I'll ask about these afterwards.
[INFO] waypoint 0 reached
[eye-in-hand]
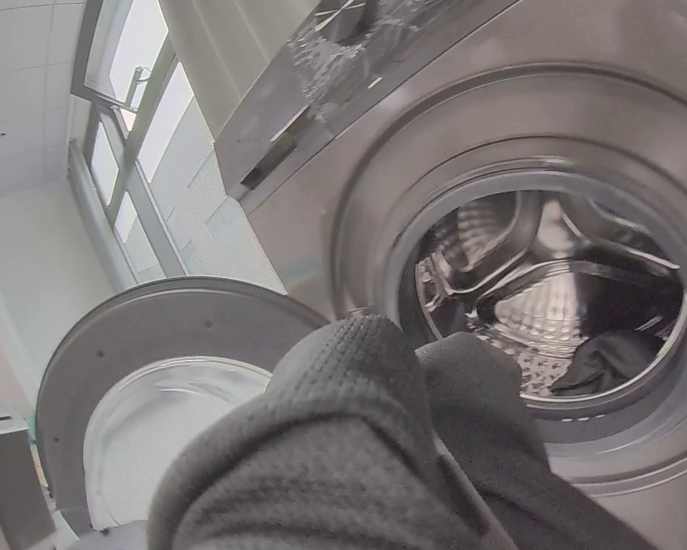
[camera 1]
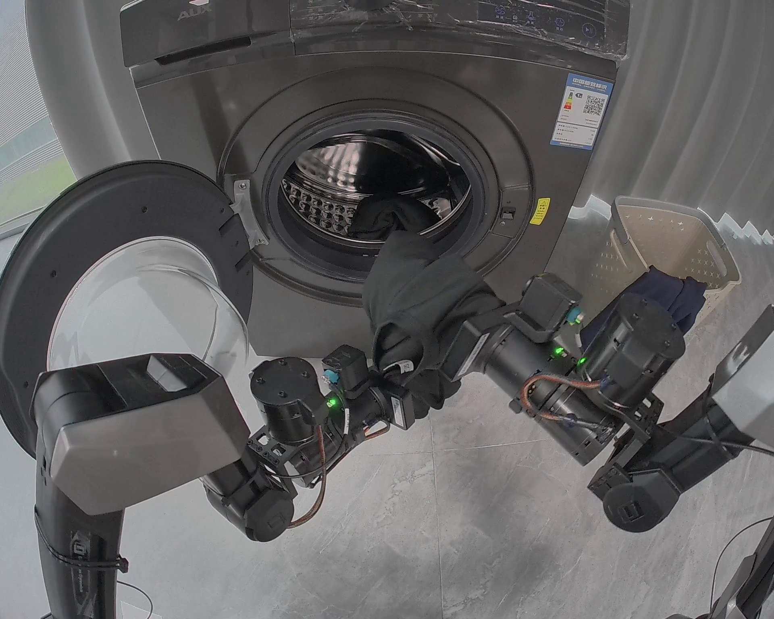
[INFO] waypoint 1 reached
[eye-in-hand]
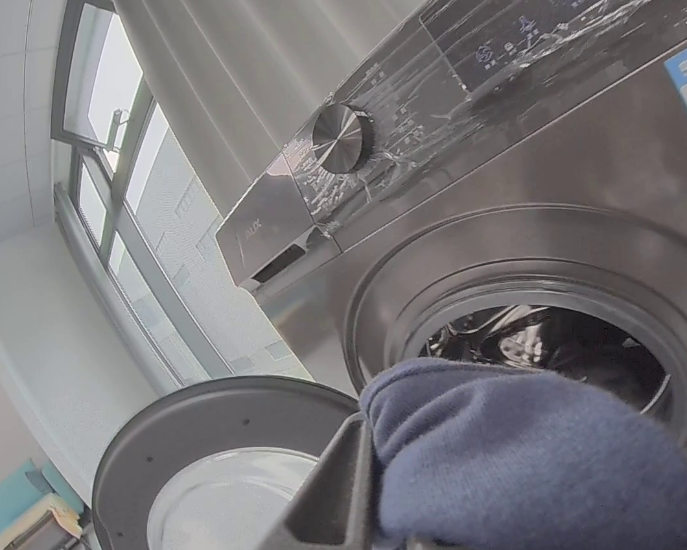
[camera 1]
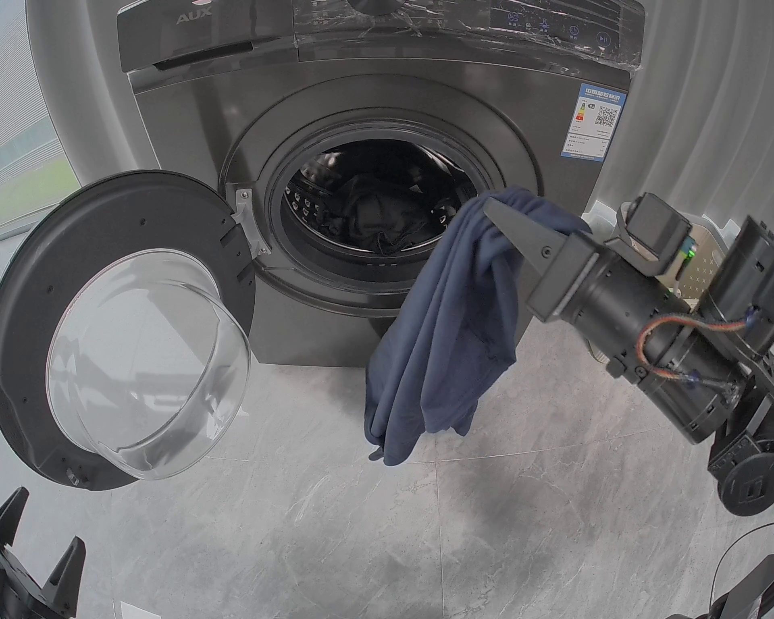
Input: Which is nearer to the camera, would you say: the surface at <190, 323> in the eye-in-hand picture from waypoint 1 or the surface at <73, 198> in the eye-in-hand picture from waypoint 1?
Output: surface at <190, 323> in the eye-in-hand picture from waypoint 1
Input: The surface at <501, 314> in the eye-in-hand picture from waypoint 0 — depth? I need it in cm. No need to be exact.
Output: 61
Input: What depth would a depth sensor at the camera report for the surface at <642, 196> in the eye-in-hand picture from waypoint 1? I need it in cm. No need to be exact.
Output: 17
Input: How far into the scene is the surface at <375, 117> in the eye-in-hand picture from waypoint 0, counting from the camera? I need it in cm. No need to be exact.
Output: 27
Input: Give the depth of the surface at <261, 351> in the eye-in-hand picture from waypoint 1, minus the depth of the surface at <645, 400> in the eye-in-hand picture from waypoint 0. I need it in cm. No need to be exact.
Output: 200
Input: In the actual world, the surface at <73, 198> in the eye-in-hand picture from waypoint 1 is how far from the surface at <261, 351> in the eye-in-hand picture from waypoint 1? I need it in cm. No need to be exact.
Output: 284
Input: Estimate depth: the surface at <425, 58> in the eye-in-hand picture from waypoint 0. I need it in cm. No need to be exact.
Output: 22
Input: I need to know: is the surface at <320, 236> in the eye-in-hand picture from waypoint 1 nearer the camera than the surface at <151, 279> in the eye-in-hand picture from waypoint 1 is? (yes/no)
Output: Yes
